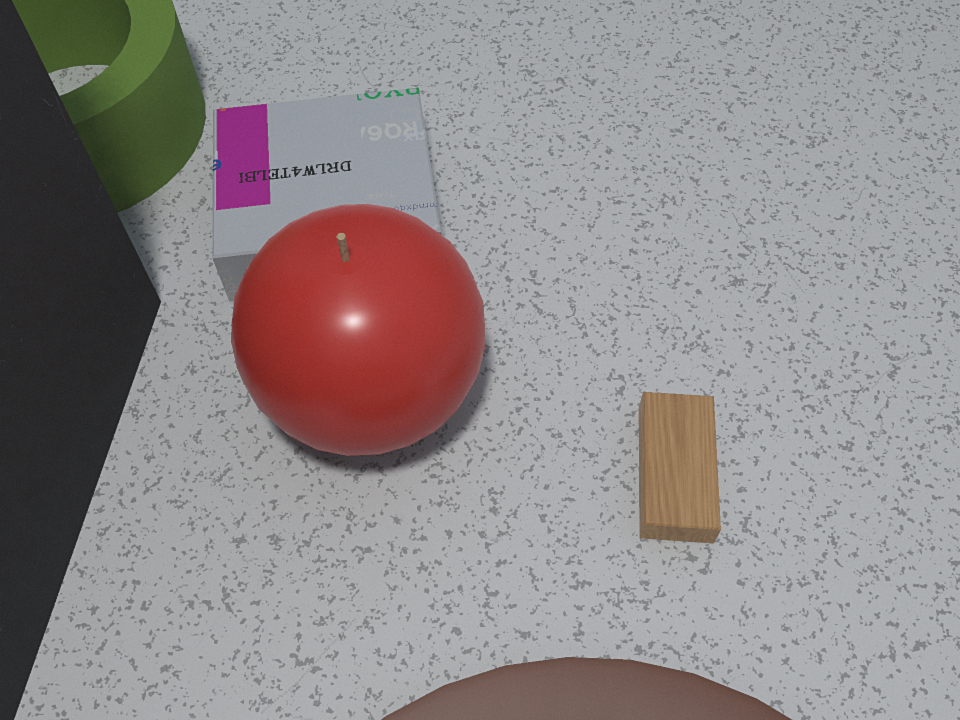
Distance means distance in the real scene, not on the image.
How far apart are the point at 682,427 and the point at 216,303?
176 mm

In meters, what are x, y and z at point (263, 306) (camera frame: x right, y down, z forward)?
(-0.063, -0.015, 0.284)

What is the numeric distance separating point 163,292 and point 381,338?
13.1cm

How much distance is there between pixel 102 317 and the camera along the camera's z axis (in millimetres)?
320

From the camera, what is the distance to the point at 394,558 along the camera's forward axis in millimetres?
313

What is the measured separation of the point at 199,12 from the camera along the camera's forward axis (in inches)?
17.84

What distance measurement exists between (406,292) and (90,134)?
155 millimetres

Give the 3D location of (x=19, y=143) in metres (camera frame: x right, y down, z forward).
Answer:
(-0.123, -0.058, 0.262)

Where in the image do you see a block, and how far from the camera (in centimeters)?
(678, 468), 31.5 centimeters

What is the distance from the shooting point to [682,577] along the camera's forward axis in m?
0.309

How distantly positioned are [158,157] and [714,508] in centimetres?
24.9

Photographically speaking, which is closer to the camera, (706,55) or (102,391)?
(102,391)

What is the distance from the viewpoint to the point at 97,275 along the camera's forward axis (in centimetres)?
31.4

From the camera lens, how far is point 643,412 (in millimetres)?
326

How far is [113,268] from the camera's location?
325 mm

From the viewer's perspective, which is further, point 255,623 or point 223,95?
point 223,95

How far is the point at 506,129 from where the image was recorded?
1.351ft

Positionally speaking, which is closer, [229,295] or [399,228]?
[399,228]
